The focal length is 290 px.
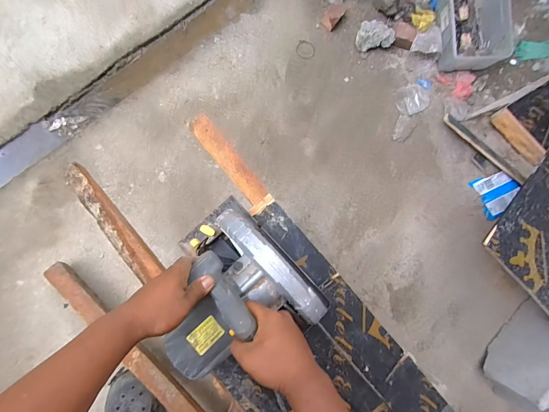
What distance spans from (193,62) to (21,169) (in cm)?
52.2

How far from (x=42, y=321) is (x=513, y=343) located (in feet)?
3.991

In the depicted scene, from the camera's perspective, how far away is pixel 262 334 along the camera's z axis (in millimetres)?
377

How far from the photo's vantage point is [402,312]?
33.48 inches

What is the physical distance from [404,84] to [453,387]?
92.1 cm

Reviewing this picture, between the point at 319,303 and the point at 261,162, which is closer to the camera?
the point at 319,303

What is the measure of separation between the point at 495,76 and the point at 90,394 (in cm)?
128.5

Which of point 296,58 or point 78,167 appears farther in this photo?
point 296,58

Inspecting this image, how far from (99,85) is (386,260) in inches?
36.99

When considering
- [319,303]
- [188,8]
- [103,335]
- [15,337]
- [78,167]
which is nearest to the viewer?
[103,335]

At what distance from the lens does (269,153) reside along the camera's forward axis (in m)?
0.841

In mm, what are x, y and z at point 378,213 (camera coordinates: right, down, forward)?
(308, 23, 870)

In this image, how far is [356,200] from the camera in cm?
85.8

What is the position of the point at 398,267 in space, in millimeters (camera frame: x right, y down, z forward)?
(364, 181, 862)

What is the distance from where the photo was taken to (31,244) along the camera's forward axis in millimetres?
729

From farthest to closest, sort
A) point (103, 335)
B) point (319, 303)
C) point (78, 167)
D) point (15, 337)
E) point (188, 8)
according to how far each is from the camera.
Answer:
point (188, 8) > point (15, 337) > point (78, 167) > point (319, 303) > point (103, 335)

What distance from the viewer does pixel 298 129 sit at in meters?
0.859

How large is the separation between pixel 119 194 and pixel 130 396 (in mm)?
482

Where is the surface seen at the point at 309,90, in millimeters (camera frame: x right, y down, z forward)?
(104, -344, 876)

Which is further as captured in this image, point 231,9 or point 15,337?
point 231,9

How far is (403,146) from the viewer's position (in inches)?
35.53

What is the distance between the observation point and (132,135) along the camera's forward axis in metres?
0.789

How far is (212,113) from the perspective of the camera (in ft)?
2.705
